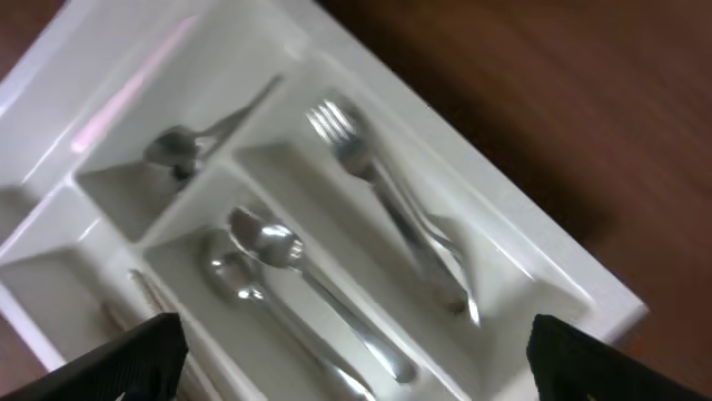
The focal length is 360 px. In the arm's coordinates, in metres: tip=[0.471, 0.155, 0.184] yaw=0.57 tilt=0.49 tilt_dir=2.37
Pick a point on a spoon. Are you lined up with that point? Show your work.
Spoon: pixel (263, 237)
Spot straight below the gripper: (383, 255)
Gap right in the image ≈ -0.094 m
Gap up in the image ≈ 0.013 m
Image right, in the arm's axes = (cos(yaw), sin(yaw)) = (cos(0.57), sin(0.57)) = (0.842, 0.540)
Image up, in the arm's axes = (-sin(yaw), cos(yaw)) = (-0.540, 0.842)
Move = gap right · image right + gap up · image up = -0.094 · (0.842, 0.540) + 0.013 · (-0.540, 0.842) = (-0.086, -0.040) m
Target = tip + move = (0.471, 0.155) + (-0.086, -0.040) = (0.385, 0.115) m
Length of the move = √((-0.086)² + (-0.040)²) = 0.095 m
Lined up (within 0.02 m)? 0.095 ≥ 0.02, so no
